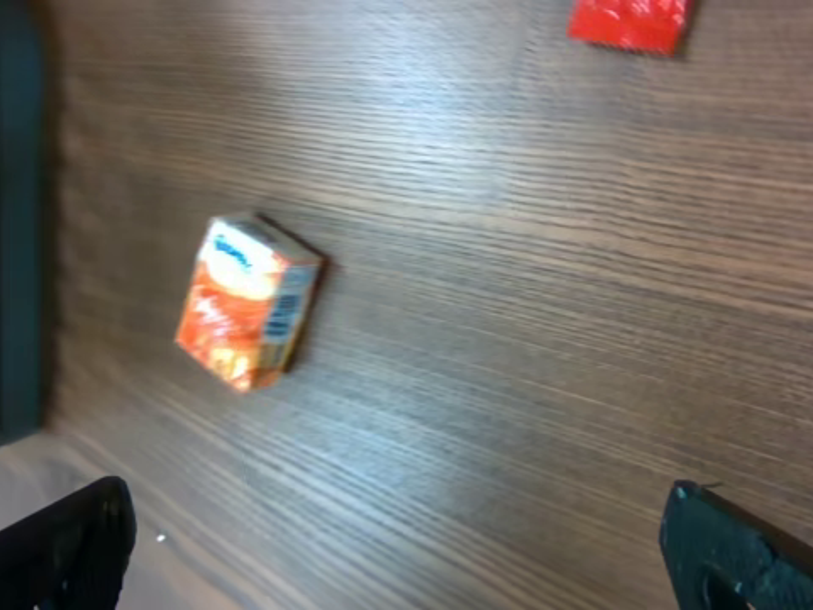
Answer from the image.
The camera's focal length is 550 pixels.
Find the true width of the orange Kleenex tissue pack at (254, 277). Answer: 5.4 centimetres
